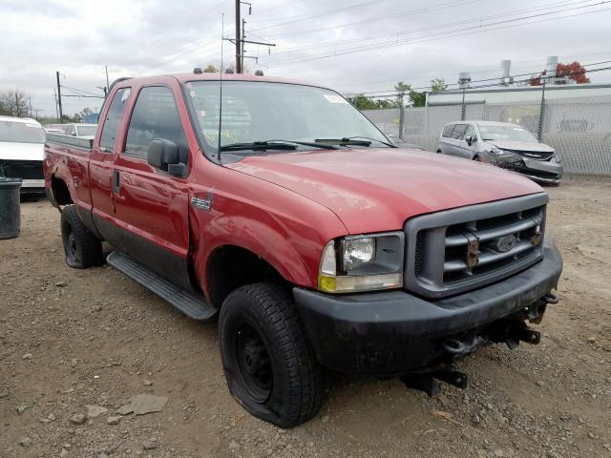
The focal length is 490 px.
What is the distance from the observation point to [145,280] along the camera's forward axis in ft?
12.6

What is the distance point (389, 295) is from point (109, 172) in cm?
285

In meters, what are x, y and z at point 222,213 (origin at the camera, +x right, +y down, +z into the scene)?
(-0.45, -0.09, 2.70)

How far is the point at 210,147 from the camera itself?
304 centimetres

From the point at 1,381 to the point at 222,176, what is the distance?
76.2 inches

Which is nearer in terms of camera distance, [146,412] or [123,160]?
[146,412]

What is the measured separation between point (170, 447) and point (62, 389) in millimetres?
941

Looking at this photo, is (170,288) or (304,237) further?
(170,288)

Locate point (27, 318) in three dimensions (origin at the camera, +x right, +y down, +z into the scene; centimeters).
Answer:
(-226, 73, 403)

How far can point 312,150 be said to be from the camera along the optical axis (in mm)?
3213

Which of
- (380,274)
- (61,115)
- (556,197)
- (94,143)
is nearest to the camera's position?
(380,274)

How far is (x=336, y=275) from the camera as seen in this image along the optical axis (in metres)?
2.13

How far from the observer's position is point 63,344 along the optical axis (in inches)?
141

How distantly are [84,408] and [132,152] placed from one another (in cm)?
188

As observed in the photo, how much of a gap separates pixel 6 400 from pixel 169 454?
3.83 feet

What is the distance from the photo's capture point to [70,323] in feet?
12.9

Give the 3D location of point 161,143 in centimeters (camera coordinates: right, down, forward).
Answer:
(-86, -51, 297)

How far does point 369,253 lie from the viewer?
2.16m

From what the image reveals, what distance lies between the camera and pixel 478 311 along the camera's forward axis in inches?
86.1

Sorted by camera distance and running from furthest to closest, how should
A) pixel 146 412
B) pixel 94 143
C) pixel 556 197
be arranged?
1. pixel 556 197
2. pixel 94 143
3. pixel 146 412

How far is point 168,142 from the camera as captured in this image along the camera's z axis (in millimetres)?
2994

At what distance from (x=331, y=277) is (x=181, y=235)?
1.36 m
